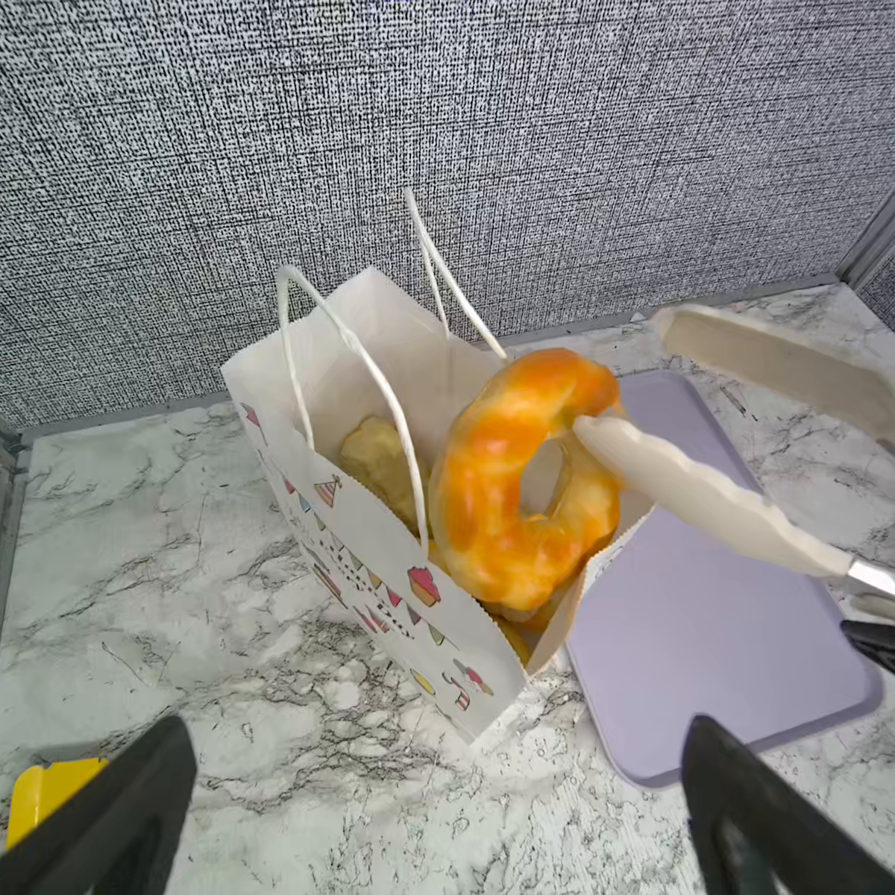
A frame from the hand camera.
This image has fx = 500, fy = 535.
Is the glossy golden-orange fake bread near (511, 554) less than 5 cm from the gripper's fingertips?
No.
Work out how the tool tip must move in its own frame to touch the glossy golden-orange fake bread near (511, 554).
Right 3.2 cm, down 2.5 cm and forward 8.8 cm.
